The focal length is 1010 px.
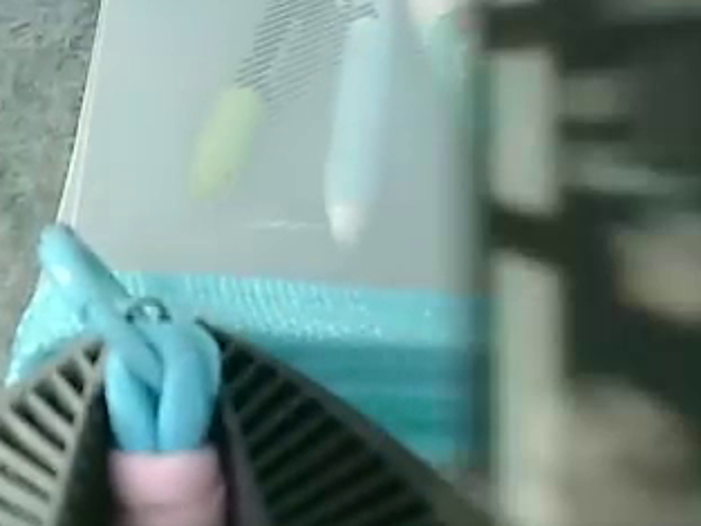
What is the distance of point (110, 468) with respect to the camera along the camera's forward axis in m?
0.113

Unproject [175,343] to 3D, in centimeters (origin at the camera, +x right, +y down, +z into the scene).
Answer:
(-2.1, 1.0, 11.9)

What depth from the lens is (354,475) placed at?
0.102 meters

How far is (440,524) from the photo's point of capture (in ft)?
0.312

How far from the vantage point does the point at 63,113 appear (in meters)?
0.270

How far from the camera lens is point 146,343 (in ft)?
0.389

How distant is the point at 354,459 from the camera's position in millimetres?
104

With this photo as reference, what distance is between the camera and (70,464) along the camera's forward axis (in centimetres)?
9.9

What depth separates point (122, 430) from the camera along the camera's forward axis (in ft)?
0.373

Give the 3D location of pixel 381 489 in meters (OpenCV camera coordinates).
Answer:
(0.003, 0.022, 0.100)

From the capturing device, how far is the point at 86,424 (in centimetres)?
10.6
